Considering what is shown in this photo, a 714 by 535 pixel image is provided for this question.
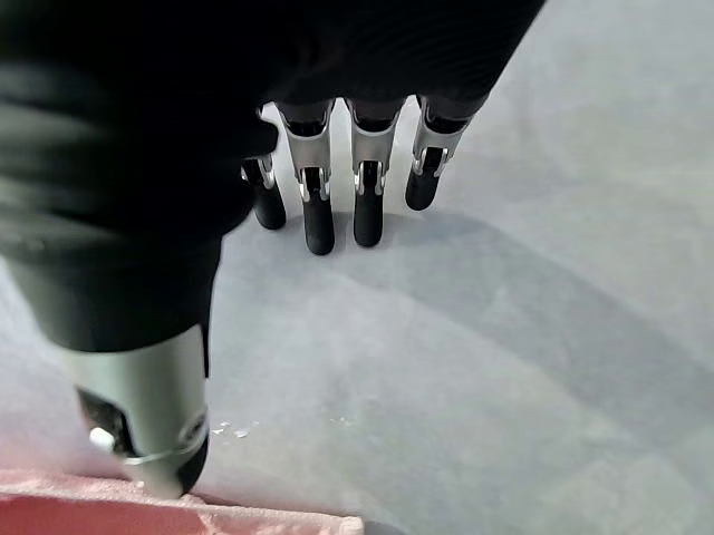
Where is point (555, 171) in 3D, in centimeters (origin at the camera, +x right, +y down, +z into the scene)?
(13.6, -7.2, 22.1)

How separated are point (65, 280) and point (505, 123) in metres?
0.23

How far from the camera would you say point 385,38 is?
0.07 meters

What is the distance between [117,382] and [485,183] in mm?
224

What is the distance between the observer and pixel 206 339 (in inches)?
3.06

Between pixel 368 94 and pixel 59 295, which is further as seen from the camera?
pixel 368 94

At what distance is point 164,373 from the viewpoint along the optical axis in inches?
2.69

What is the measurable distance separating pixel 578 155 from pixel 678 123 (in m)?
0.06

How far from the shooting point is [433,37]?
0.07 metres

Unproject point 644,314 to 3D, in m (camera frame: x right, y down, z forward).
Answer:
(0.206, 0.020, 0.237)

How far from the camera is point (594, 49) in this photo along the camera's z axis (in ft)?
0.64

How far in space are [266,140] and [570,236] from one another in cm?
22.7

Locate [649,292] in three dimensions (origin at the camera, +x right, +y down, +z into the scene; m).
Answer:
(0.208, 0.005, 0.235)

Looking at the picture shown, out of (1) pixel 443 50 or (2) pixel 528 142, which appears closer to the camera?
(1) pixel 443 50

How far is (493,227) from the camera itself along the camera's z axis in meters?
0.22

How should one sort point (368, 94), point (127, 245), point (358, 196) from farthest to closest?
1. point (358, 196)
2. point (368, 94)
3. point (127, 245)

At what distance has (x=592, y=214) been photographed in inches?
9.03

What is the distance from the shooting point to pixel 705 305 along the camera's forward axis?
0.778 ft

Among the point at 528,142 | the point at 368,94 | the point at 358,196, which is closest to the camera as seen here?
the point at 368,94

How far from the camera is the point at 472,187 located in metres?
0.22

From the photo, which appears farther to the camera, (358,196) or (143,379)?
(358,196)

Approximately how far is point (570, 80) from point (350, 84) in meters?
0.19

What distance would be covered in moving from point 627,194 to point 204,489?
339mm
